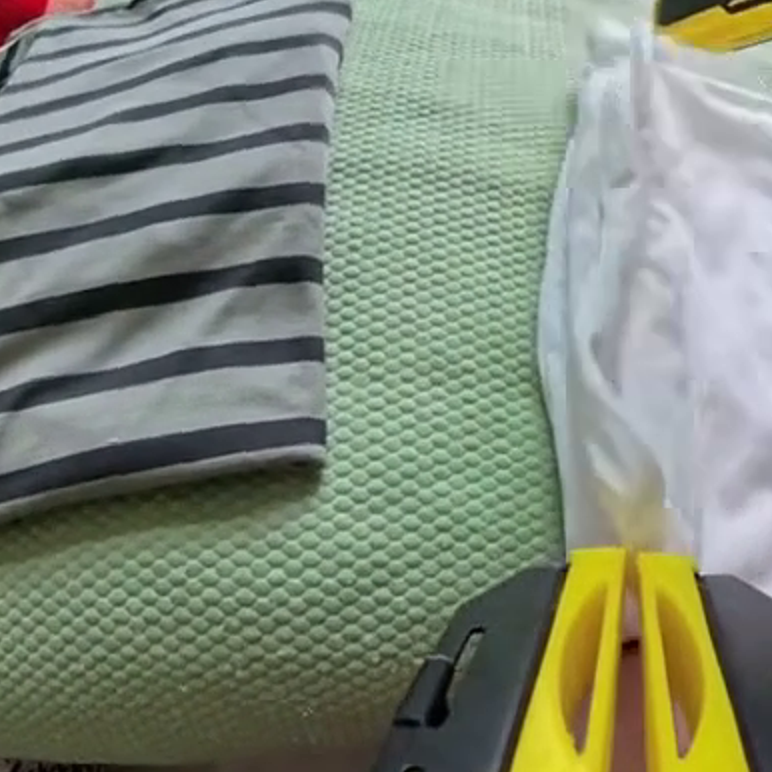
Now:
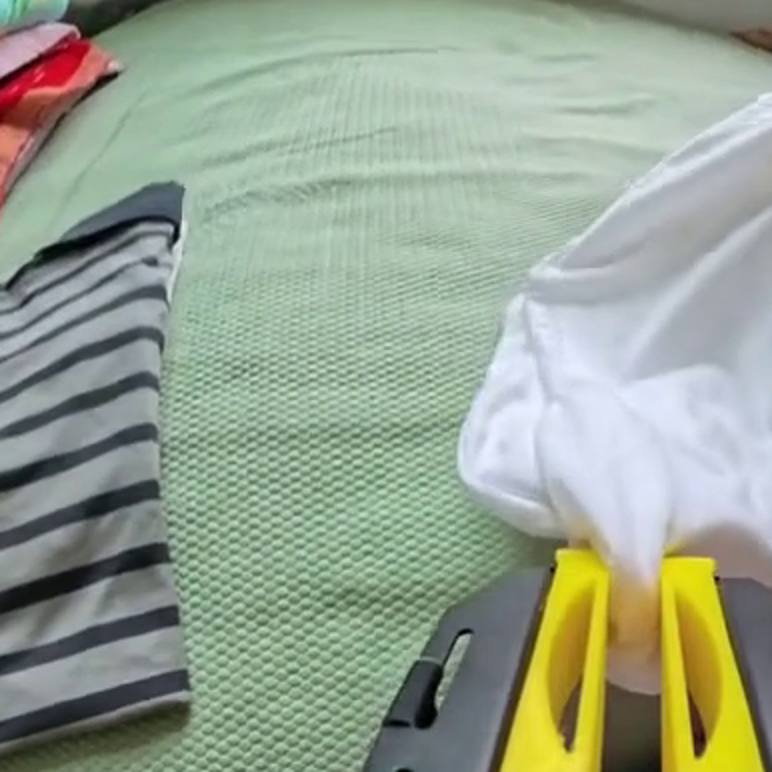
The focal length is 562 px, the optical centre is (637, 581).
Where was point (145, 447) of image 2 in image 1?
[312, 147]
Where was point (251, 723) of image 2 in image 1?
[404, 504]
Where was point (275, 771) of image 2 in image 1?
[428, 572]
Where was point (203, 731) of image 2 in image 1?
[332, 507]
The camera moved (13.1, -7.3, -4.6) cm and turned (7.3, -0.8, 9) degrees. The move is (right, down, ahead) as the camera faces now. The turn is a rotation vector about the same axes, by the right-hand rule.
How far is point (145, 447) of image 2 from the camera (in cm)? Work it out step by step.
Same point in image 1: (312, 147)
Lens distortion: too large to triangulate
Depth by eye: about 27.2 cm
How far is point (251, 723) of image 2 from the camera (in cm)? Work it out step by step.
Same point in image 1: (404, 504)
Lens distortion: too large to triangulate
Depth by eye: about 28.6 cm
